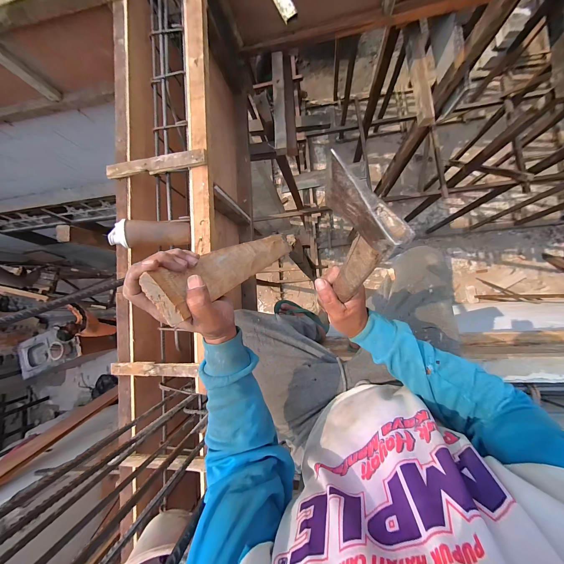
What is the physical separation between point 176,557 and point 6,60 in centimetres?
182.2

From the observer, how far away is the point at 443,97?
949 mm

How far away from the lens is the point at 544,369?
555 millimetres

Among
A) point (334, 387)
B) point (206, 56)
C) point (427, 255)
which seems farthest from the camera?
point (206, 56)

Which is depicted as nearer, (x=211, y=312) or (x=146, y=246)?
(x=211, y=312)

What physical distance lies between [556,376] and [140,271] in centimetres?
86.4

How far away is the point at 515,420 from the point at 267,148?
4.223ft

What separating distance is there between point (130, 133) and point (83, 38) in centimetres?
64.3

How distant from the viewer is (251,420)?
0.337m

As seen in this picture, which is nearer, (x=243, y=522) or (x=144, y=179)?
(x=243, y=522)

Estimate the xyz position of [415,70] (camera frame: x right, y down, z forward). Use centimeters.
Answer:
(57.0, -90.2, 101.4)

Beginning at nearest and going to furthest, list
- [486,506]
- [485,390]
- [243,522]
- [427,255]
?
[486,506], [243,522], [485,390], [427,255]

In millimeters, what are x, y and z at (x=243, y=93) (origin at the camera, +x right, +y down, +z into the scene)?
(-172, -847, 1068)

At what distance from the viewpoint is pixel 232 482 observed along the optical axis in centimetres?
31.2

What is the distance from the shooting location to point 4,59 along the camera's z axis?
102.1 cm

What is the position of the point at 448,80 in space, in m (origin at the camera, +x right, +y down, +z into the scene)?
(0.620, -0.750, 0.884)

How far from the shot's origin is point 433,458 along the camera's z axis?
0.243 meters

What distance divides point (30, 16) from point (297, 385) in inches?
61.52

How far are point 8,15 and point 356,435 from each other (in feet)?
5.546

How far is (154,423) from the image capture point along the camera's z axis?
1.893 ft

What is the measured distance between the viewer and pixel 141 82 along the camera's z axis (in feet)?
2.778

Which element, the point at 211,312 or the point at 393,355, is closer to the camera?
the point at 211,312

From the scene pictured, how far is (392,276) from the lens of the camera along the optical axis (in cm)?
63.3
